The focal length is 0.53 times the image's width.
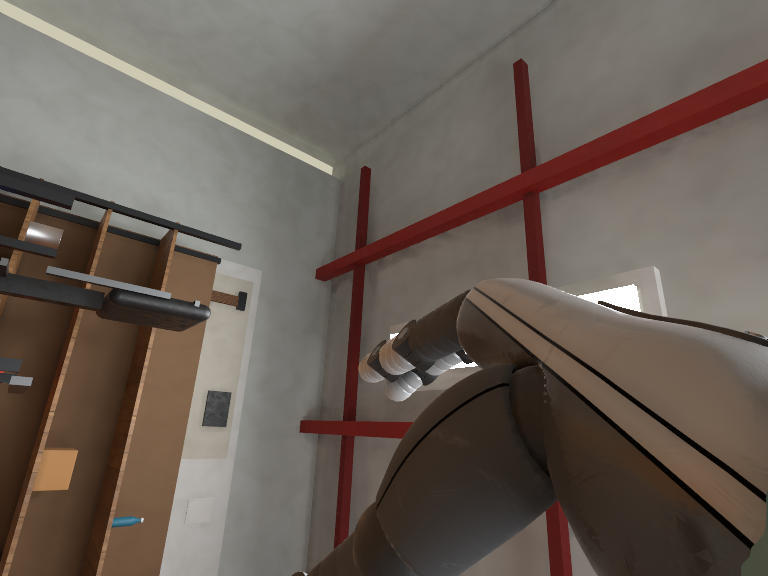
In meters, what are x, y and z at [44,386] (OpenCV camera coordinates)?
(-2.889, 0.838, 3.575)

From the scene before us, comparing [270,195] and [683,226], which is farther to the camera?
[270,195]

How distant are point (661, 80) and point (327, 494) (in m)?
5.573

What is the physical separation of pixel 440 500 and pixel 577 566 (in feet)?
12.359

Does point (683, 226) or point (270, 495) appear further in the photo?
point (270, 495)

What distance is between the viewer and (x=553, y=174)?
3.605 metres

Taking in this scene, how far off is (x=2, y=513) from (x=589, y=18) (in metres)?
6.648

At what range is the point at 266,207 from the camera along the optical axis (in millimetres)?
6065

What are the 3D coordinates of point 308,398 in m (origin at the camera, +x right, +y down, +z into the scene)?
(-1.049, 1.535, 5.838)

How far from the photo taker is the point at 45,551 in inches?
132.21

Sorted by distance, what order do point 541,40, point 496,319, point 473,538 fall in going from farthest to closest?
point 541,40 > point 496,319 > point 473,538

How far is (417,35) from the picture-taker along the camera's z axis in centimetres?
494.2

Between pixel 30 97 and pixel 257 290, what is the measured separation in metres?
3.141

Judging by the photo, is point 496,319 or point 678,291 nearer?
point 496,319

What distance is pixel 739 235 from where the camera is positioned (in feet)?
9.050

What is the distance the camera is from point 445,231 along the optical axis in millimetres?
4688

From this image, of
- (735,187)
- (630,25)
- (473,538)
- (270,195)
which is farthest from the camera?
(270,195)

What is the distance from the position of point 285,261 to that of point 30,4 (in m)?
4.064

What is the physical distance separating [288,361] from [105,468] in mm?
2416

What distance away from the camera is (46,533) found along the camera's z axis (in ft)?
11.105

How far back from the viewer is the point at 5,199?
3.662m

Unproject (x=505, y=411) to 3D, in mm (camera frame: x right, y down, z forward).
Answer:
(23, 23, 79)

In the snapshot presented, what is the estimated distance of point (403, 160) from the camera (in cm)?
588.0
